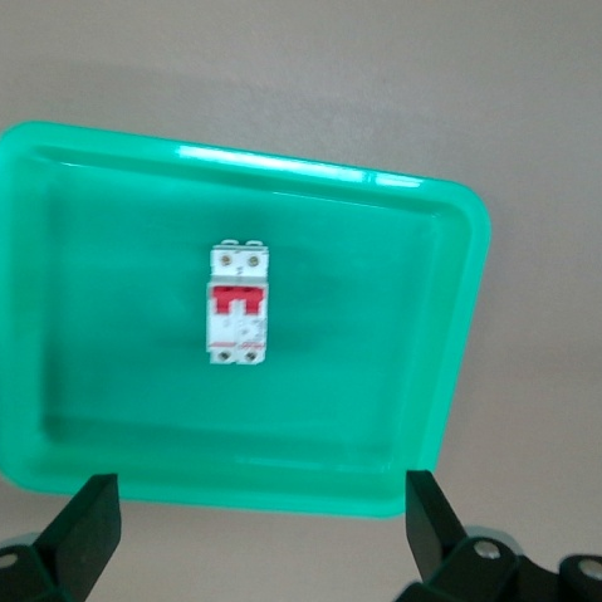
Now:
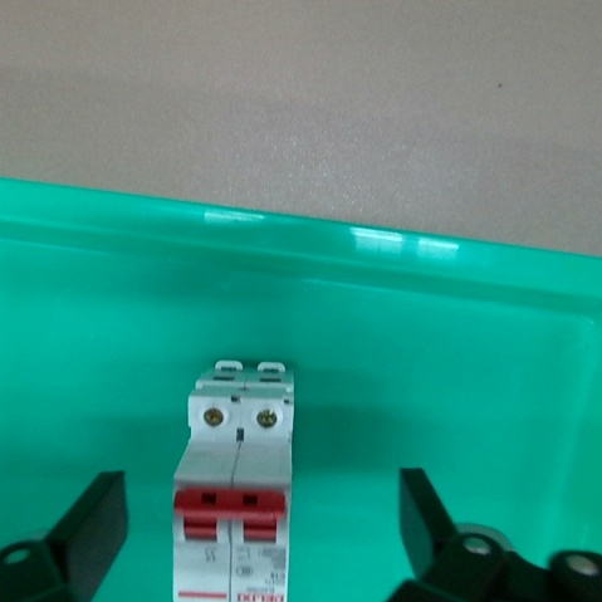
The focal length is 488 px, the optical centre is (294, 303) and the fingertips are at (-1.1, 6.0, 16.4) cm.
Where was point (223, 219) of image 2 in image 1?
[226, 155]
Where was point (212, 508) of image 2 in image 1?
[228, 295]
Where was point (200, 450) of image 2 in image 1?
[218, 277]
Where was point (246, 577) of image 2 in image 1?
[245, 334]
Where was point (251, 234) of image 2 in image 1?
[243, 164]
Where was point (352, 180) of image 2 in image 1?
[300, 134]
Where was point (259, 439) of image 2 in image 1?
[250, 272]
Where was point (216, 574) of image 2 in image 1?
[230, 333]
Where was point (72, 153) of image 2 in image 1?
[136, 116]
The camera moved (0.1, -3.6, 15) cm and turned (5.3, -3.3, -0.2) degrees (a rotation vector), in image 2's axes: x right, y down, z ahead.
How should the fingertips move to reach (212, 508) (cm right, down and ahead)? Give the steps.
Match in image 1: (228, 295)
Lens distortion: small
Corrected for the turn = (228, 295) rotated by (-5.3, 3.3, 0.2) degrees = (256, 340)
Disparity in y = 340 - 508 = -168 px
Pixels from centre = 340 - 303 = 37 px
Depth = (focal length · move down - pixels from centre · move ahead) / disparity = (488 · (-3.6) - 37 · 15) / (-168) = (-1756.8 - 555) / (-168) = -2311.8 / (-168) = 13.8 cm
Right of the camera = (x - centre x) · depth / focal length = (212 - 294) · 13.8 / 488 = -2.3 cm
Down from the camera = (y - centre y) · depth / focal length = (508 - 303) · 13.8 / 488 = 5.8 cm
Offset = (right, down, depth) - fingertips = (-2.3, 5.8, 13.8) - (-1.1, 6.0, 16.4) = (-1.2, -0.2, -2.6) cm
Between the fingers? maybe
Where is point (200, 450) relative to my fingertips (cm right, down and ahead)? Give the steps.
Match in image 1: (218, 277)
Lens distortion: small
Corrected for the turn = (218, 277) rotated by (-5.3, 3.3, 0.2) degrees = (247, 322)
Disparity in y = 322 - 450 = -128 px
Pixels from centre = 322 - 303 = 19 px
Depth = (focal length · move down - pixels from centre · move ahead) / disparity = (488 · (-3.6) - 19 · 15) / (-128) = (-1756.8 - 285) / (-128) = -2041.8 / (-128) = 16.0 cm
Right of the camera = (x - centre x) · depth / focal length = (200 - 294) · 16.0 / 488 = -3.1 cm
Down from the camera = (y - centre y) · depth / focal length = (450 - 303) · 16.0 / 488 = 4.8 cm
Offset = (right, down, depth) - fingertips = (-3.1, 4.8, 16.0) - (-1.1, 6.0, 16.4) = (-2.0, -1.2, -0.4) cm
Between the fingers? maybe
